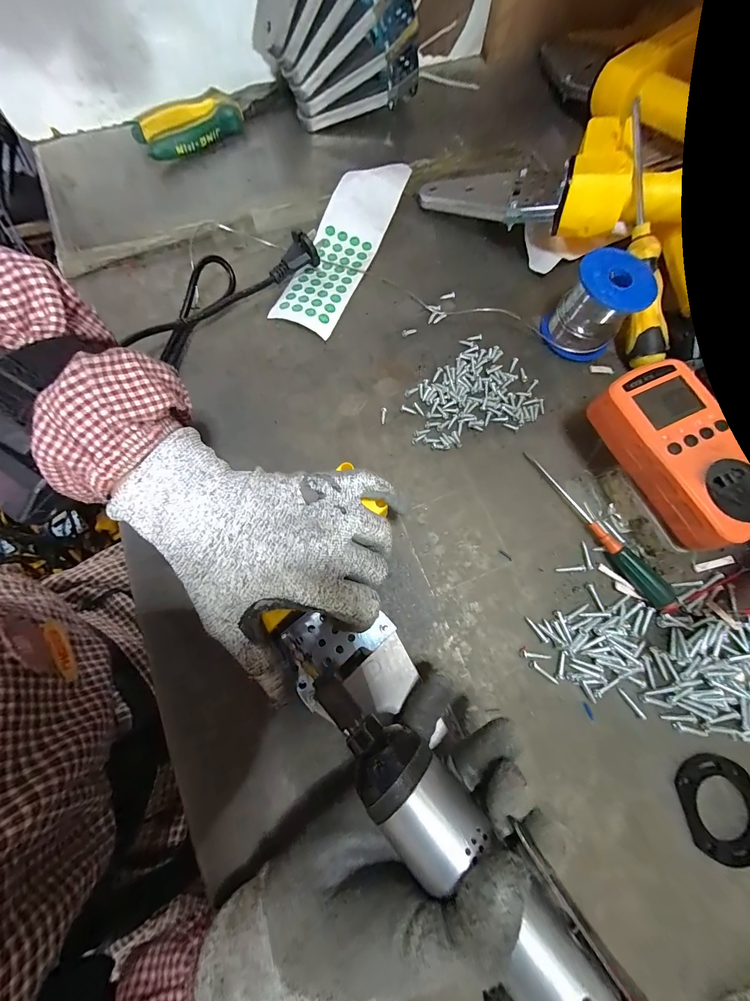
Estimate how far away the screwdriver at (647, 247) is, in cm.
30.8
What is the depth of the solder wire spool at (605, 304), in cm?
30.8
